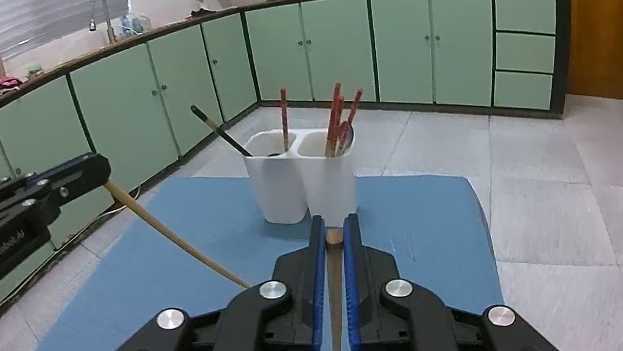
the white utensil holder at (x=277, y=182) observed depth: 43.6 cm
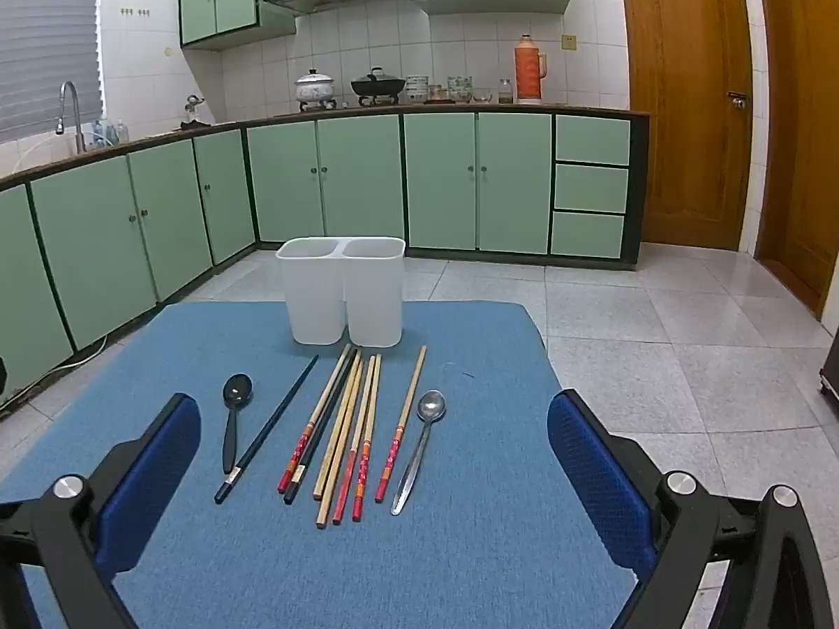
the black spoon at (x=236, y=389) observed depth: 42.9 cm
